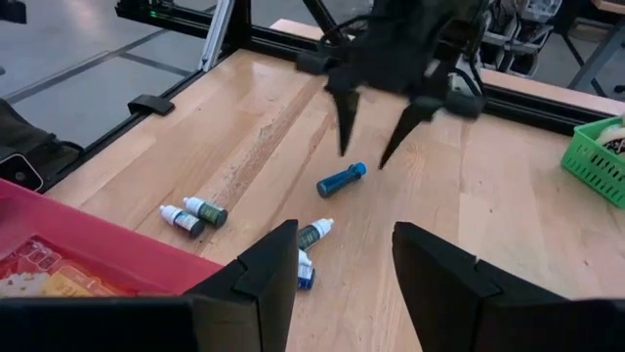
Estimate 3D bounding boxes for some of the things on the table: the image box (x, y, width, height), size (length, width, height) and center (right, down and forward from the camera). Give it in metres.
1. small dropper bottle: [160, 205, 45, 34], [0.047, 0.015, 0.018], [-0.127, 0.045, 0.304] m

